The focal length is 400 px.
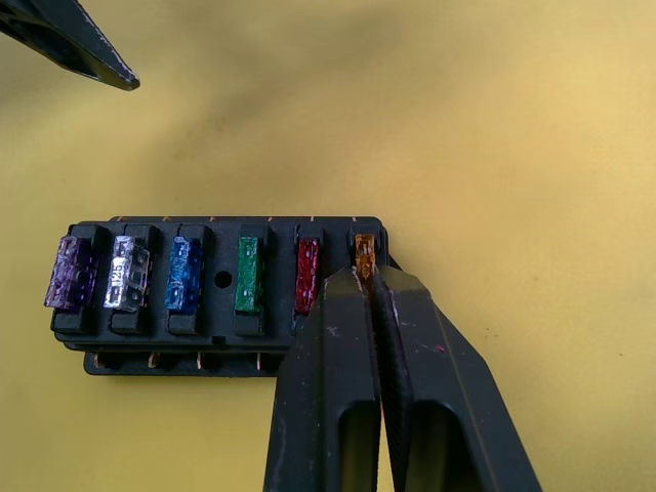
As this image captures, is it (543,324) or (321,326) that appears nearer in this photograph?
(321,326)

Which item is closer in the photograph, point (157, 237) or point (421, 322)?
point (421, 322)

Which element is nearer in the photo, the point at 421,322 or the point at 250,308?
the point at 421,322

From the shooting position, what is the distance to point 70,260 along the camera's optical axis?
119 mm

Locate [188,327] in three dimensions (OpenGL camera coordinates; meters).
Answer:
(-0.040, -0.024, -0.115)

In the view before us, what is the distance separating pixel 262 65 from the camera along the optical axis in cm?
16.9

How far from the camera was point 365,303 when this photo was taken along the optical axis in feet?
0.242

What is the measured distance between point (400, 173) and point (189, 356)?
0.098 m

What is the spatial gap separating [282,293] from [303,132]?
0.069m

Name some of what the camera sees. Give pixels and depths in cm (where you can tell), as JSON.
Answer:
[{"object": "green fuse", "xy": [248, 273], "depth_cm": 11.8}, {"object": "blue fuse", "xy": [186, 273], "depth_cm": 11.8}, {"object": "small orange fuse", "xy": [364, 253], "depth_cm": 11.1}, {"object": "purple fuse", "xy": [72, 273], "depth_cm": 11.8}, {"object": "red fuse", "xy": [305, 275], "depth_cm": 12.1}, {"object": "clear grey fuse", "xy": [126, 273]}]

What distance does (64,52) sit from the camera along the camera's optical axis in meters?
0.116

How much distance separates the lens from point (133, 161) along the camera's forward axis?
0.159 meters

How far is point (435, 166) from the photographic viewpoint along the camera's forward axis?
0.495 feet

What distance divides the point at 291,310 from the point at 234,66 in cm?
11.1

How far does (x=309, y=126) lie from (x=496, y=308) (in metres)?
0.097

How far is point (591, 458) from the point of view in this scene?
0.120 m

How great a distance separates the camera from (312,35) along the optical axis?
173mm

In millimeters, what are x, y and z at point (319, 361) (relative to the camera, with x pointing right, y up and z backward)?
(-1, -19, -64)
